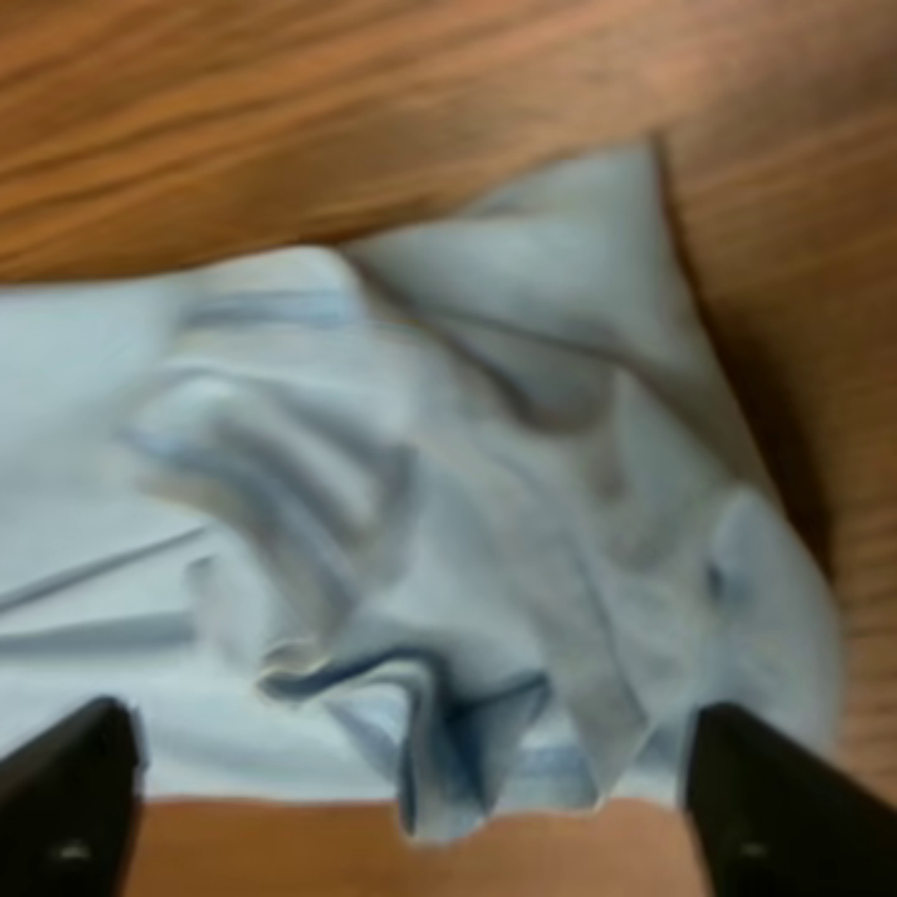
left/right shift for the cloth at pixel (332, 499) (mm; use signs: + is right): -19
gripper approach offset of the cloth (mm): 96
